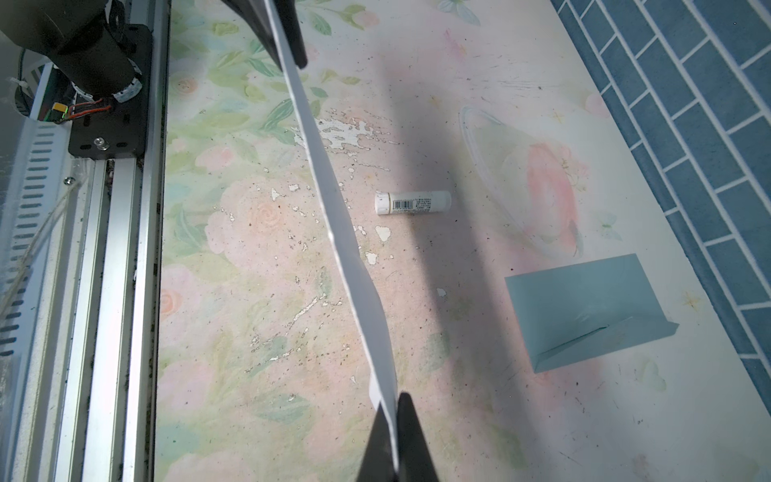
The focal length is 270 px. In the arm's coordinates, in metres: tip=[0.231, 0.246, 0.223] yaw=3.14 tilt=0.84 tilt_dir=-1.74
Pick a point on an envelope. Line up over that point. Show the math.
Envelope: at (585, 308)
Going straight down, the gripper lands at: (354, 376)
Offset right in the picture ~ 0.302 m
Offset up in the picture ~ 0.073 m
Picture right, in the arm's axes = (cos(yaw), sin(yaw)) = (cos(3.14), sin(3.14)) = (-1.000, 0.002)
Picture up, in the arm's axes = (-sin(yaw), cos(yaw)) = (-0.002, -1.000)
Move = offset right * picture right + offset up * picture up = 0.302 * (-1.000, 0.002) + 0.073 * (-0.002, -1.000) = (-0.302, -0.072) m
New position = tip + move = (0.231, 0.246) + (-0.302, -0.072) = (-0.071, 0.174) m
Distance to move = sqrt((-0.302)**2 + (-0.072)**2) = 0.310 m
Lined up already (within 0.02 m)? 0.310 >= 0.02, so no
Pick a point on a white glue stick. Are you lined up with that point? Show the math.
White glue stick: at (412, 201)
Going straight down, the gripper lands at: (354, 376)
Offset right in the picture ~ 0.065 m
Offset up in the picture ~ 0.188 m
Picture right, in the arm's axes = (cos(yaw), sin(yaw)) = (cos(3.14), sin(3.14)) = (-1.000, 0.002)
Picture up, in the arm's axes = (-sin(yaw), cos(yaw)) = (-0.002, -1.000)
Move = offset right * picture right + offset up * picture up = 0.065 * (-1.000, 0.002) + 0.188 * (-0.002, -1.000) = (-0.065, -0.188) m
New position = tip + move = (0.231, 0.246) + (-0.065, -0.188) = (0.166, 0.058) m
Distance to move = sqrt((-0.065)**2 + (-0.188)**2) = 0.199 m
Lined up (within 0.02 m)? 0.199 >= 0.02, so no
